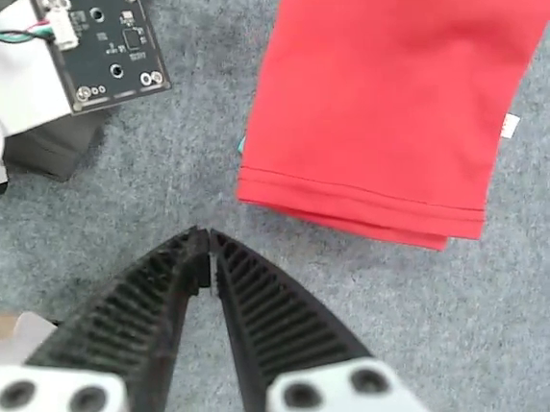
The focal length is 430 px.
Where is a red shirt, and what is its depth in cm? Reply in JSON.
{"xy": [387, 103], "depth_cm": 25.1}
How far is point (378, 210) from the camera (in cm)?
25.2
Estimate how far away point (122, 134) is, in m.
0.268
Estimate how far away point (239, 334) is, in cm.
9.8
